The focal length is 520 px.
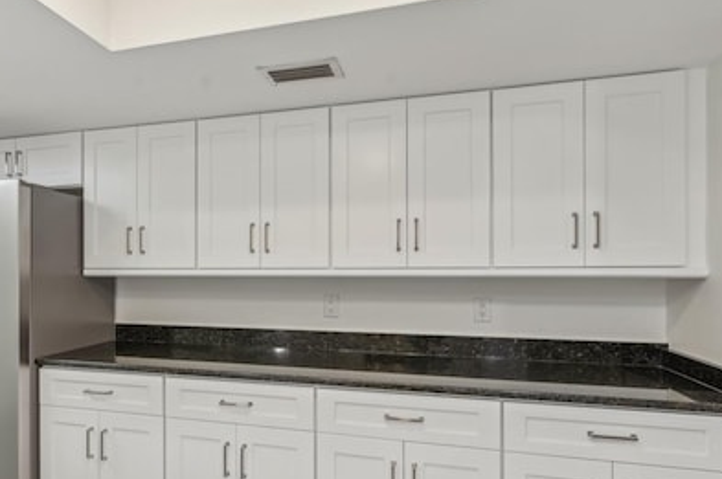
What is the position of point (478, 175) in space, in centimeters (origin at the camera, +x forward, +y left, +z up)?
(248, -50, 28)

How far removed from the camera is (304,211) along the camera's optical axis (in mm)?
2610

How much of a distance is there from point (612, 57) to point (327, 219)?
1.31 metres

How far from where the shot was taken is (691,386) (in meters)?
2.28

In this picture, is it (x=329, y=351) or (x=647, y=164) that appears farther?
(x=329, y=351)

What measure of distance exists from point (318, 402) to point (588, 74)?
1760mm

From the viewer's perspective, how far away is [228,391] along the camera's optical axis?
2239 millimetres

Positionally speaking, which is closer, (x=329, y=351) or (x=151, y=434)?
(x=151, y=434)

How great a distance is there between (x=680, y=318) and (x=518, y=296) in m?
0.65

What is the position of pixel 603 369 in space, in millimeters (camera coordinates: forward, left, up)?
(2540, -1064, -593)

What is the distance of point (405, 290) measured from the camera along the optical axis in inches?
112

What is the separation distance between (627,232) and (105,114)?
2486 millimetres

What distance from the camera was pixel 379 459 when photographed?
2.12 meters

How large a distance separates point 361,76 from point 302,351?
58.0 inches

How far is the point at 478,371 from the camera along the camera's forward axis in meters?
2.41

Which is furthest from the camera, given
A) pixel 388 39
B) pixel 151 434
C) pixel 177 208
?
pixel 177 208

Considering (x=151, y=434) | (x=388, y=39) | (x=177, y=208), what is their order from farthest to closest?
1. (x=177, y=208)
2. (x=151, y=434)
3. (x=388, y=39)

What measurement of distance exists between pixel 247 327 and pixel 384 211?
108 cm

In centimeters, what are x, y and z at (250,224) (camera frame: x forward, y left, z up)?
(265, 58, 7)

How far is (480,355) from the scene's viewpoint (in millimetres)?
2757

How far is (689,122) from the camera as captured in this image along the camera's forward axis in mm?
2358

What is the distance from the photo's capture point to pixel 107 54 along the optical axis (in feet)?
6.10

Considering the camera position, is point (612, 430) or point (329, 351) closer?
point (612, 430)
